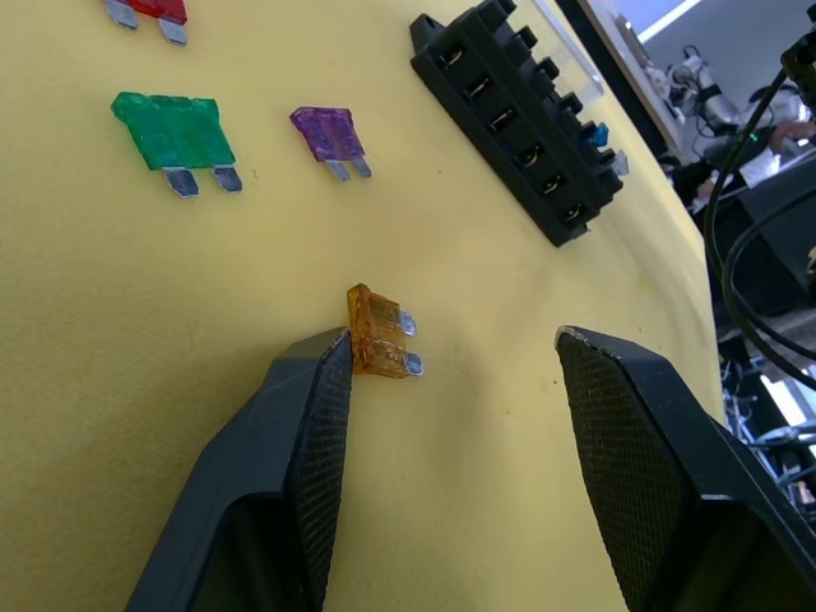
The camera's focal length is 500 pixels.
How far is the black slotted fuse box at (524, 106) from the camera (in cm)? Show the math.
True size ≈ 4.0 cm
Edge pixels: (475, 145), (555, 84)
Size in pixels = √((555 − 475)² + (145 − 84)²) = 101 px
Distance from the camera = focal length × true size ÷ size in pixels = 500 × 4.0 ÷ 101 = 19.8 cm
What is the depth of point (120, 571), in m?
0.06
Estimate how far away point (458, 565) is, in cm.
9.6
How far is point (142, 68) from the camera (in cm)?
10.2
